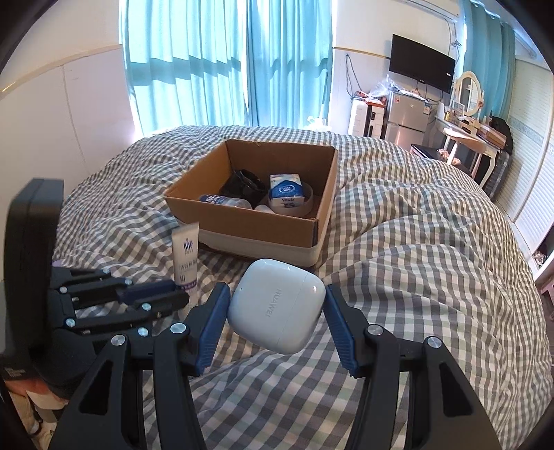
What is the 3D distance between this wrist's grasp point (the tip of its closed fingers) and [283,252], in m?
0.141

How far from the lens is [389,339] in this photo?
0.065 meters

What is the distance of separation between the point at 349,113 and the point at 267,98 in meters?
0.926

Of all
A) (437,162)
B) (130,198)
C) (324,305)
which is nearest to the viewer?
(324,305)

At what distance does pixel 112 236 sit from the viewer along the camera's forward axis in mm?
248

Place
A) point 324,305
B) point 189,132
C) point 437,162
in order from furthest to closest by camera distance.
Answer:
point 189,132
point 437,162
point 324,305

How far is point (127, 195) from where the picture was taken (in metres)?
0.359

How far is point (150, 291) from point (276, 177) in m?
0.286

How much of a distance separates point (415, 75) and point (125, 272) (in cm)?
251.7

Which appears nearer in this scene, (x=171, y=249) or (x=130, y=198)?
(x=171, y=249)

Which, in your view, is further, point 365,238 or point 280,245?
point 365,238

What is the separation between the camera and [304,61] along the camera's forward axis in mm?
1714

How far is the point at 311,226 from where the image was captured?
0.734ft

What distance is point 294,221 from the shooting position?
0.739 ft

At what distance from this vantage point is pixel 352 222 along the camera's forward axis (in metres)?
0.338

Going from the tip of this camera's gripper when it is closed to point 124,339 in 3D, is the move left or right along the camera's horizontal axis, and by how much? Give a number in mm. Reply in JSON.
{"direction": "left", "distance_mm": 58}

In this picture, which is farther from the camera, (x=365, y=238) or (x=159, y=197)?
(x=159, y=197)

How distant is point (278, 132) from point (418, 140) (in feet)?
5.646

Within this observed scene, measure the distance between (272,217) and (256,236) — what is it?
0.139ft

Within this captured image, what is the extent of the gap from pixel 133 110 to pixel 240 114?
152.2 centimetres

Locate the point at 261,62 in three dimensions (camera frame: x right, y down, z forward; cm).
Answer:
(-17.2, -184.6, 176.7)

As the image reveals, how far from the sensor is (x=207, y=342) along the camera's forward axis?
7.1 cm

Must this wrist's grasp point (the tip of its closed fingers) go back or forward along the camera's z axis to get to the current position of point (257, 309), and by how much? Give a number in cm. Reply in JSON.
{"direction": "back", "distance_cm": 3.0}

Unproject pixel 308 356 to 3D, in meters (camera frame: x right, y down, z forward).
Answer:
(0.027, 0.108, 0.162)

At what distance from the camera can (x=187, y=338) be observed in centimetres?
6.7

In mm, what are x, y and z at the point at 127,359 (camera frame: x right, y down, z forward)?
(-52, 44, 51)

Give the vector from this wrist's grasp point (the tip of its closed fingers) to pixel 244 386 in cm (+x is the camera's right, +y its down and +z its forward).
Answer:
(-2.8, 9.1, 1.3)
